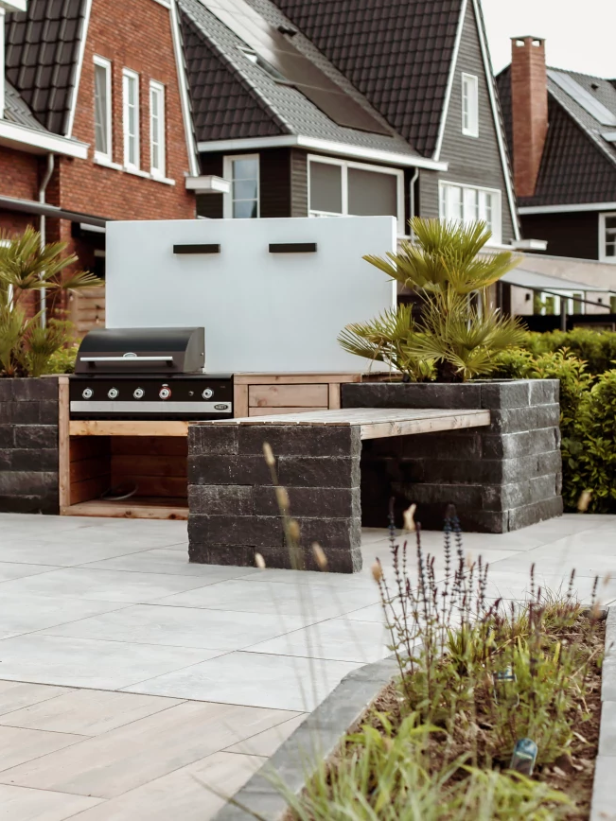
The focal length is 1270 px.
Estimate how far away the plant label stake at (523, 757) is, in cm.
299.4
